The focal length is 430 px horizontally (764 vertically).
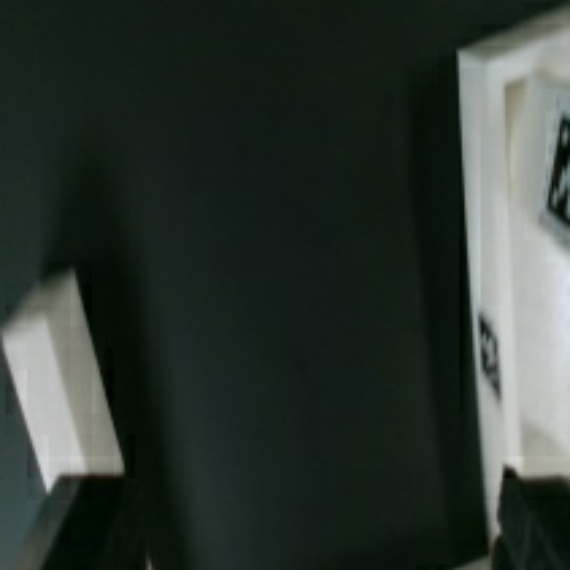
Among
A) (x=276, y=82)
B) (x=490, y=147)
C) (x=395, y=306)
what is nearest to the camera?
(x=490, y=147)

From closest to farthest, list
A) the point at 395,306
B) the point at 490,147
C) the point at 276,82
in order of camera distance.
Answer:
the point at 490,147
the point at 276,82
the point at 395,306

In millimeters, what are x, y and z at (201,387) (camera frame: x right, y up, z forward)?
(-44, -30, 226)

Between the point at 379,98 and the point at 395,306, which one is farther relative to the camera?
the point at 395,306

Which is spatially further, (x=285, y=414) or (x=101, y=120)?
(x=285, y=414)

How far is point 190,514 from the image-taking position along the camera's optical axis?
0.241 meters

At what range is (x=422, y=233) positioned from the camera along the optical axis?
208 millimetres

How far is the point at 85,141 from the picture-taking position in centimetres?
20.1

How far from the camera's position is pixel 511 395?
19.3cm

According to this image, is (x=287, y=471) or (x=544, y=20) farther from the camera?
(x=287, y=471)

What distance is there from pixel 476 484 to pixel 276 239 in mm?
136

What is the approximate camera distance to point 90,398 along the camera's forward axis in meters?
0.209

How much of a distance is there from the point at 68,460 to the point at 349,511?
0.473 ft

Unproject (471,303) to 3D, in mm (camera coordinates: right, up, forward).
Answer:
(93, -5, 212)

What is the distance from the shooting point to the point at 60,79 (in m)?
0.195

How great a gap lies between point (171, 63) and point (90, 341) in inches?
3.46

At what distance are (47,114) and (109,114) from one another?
0.028m

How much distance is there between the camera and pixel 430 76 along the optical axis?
0.194 m

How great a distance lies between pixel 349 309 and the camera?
21.6 centimetres

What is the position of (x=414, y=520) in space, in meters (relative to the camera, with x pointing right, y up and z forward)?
(0.073, -0.075, 0.241)

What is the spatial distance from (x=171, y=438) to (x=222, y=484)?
3.1 cm

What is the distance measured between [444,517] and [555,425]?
64mm

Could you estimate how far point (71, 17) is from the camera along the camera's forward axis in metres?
0.190
